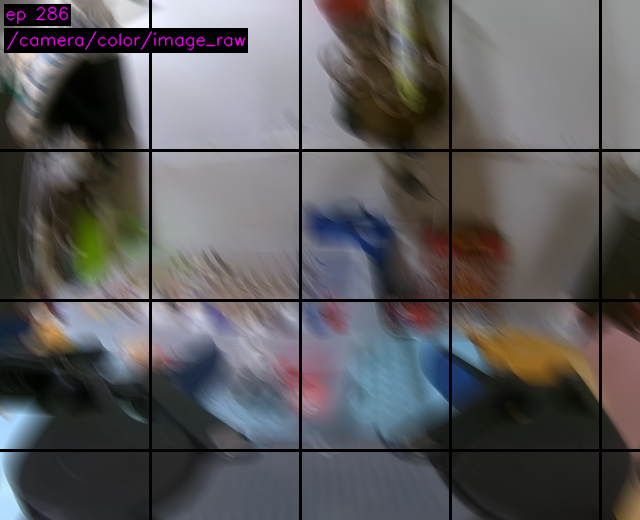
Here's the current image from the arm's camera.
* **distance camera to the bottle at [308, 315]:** 30.3 centimeters
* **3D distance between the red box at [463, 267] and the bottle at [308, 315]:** 78.1 centimeters
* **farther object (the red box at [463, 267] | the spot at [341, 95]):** The red box at [463, 267]
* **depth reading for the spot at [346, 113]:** 71.5 centimeters
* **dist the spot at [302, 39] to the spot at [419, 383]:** 98.2 centimeters
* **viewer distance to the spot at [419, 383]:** 31.1 centimeters
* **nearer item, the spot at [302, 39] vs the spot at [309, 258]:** The spot at [309, 258]
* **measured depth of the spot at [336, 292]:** 35.6 centimeters
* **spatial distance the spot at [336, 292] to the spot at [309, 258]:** 4.8 centimeters
